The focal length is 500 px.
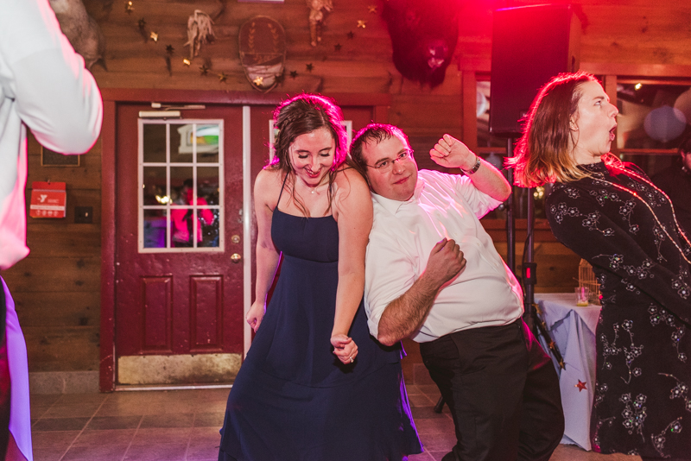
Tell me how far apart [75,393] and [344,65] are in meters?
3.13

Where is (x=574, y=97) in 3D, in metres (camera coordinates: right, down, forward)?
(0.71, -0.41, 1.55)

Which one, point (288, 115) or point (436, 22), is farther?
point (436, 22)

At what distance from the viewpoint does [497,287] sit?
5.15ft

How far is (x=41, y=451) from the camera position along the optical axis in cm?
265

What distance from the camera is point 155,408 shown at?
3334 millimetres

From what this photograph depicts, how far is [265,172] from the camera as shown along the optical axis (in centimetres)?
181

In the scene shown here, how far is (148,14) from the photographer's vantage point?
371 cm

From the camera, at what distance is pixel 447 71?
394 centimetres

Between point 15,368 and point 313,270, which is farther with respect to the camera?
point 313,270

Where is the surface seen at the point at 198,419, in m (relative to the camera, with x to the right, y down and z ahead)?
(-0.92, 1.17, 3.13)

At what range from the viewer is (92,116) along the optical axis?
89 cm

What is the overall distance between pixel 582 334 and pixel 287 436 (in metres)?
1.74

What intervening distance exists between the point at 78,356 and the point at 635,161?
460cm

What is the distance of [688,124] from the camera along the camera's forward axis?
414cm

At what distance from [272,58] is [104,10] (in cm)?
126

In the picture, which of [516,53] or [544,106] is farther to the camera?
[516,53]

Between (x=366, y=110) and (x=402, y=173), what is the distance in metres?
2.46

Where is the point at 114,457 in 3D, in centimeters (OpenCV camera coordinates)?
(-118, 116, 257)

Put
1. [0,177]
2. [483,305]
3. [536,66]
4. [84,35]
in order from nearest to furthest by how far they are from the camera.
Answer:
[0,177] → [483,305] → [536,66] → [84,35]

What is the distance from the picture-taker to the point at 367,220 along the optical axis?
1562mm

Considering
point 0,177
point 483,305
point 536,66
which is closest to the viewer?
point 0,177

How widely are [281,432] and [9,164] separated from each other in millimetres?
1085
